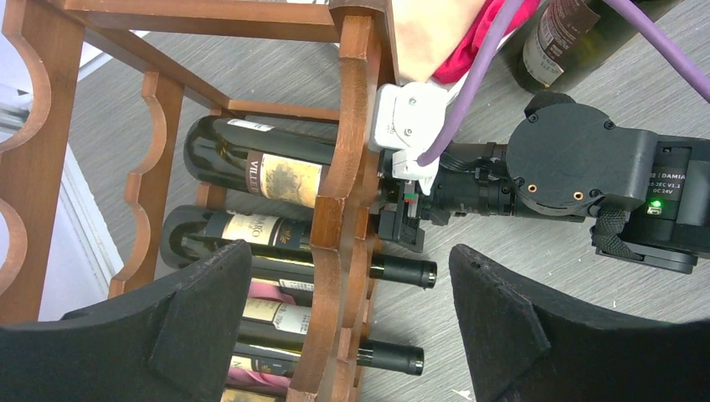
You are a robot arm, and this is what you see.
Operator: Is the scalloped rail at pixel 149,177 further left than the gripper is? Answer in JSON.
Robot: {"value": true}
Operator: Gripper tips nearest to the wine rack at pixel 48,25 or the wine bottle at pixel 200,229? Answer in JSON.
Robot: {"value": "wine rack"}
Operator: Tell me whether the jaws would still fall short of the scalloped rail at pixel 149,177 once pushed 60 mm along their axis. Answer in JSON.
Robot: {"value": true}
